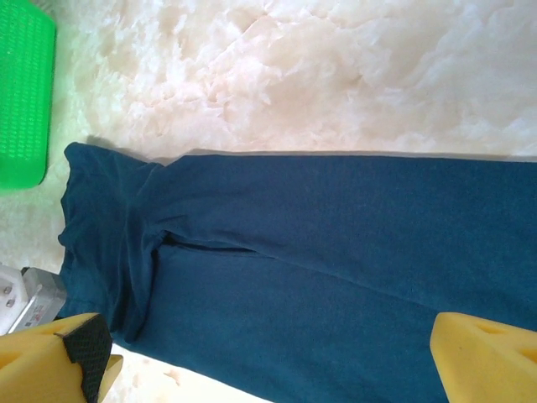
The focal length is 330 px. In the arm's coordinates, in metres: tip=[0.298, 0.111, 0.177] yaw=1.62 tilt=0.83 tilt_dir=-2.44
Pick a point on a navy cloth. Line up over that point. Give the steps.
Navy cloth: pixel (291, 279)
Where the gripper would land: (399, 289)
Offset right in the image ≈ -0.085 m
Offset up in the image ≈ 0.005 m
Image right, in the arm's axes = (cos(yaw), sin(yaw)) = (cos(1.62), sin(1.62)) = (-0.049, 0.999)
Image up, in the arm's axes = (-sin(yaw), cos(yaw)) = (-0.999, -0.049)
Move = offset right × image right + offset up × image up = -0.085 × (-0.049, 0.999) + 0.005 × (-0.999, -0.049) = (-0.001, -0.085) m
Target = tip + move = (0.298, 0.111) + (-0.001, -0.085) = (0.297, 0.026) m
Distance to move = √((-0.001)² + (-0.085)²) = 0.085 m
Already lined up (within 0.02 m)? 0.085 ≥ 0.02, so no
